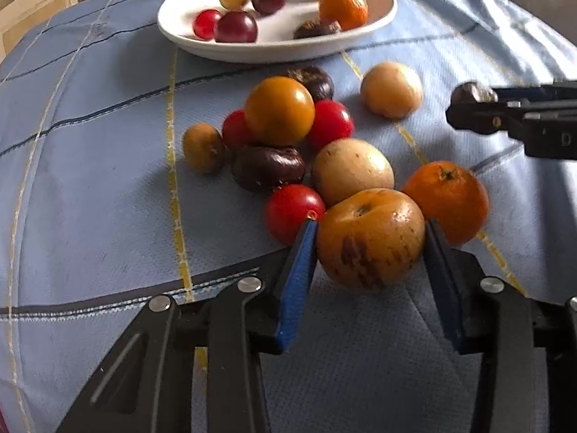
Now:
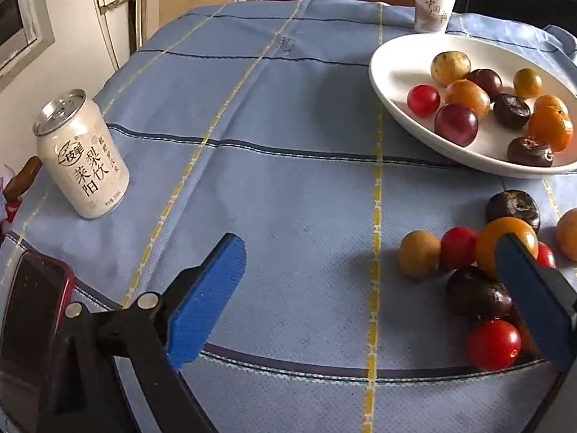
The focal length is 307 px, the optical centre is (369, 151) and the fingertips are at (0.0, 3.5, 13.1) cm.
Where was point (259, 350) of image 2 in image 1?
[87, 293]
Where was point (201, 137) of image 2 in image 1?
[35, 133]
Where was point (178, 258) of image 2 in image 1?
[30, 241]
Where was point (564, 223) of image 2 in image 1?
[365, 82]
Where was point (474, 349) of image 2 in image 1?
[270, 222]
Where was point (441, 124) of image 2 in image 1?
[219, 34]
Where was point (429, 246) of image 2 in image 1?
[200, 133]
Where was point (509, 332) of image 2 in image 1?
[304, 195]
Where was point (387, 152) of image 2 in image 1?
[180, 79]
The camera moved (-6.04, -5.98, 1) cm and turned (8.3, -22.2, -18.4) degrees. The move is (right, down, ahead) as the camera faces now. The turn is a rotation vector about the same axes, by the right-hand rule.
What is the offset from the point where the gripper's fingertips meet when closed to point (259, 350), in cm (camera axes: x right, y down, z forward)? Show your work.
In image 1: (87, 293)
Lens distortion: too large to triangulate
Depth by eye: about 13.7 cm
Right of the camera: about -6.1 cm
Down from the camera: about 11.1 cm
From the fingertips = (right, down, depth) - fingertips = (-6.1, 11.1, 13.7) - (0.0, 3.5, 13.1) = (-6.1, 7.6, 0.6) cm
Would the fingertips close on that exact spot? no
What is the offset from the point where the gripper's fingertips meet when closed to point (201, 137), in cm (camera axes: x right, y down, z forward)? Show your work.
In image 1: (35, 133)
Lens distortion: too large to triangulate
Depth by eye: about 25.3 cm
Right of the camera: about -15.5 cm
Down from the camera: about -1.3 cm
From the fingertips = (right, down, depth) - fingertips = (-15.5, -1.3, 25.3) - (0.0, 3.5, 13.1) = (-15.5, -4.8, 12.2) cm
Would the fingertips close on that exact spot? no
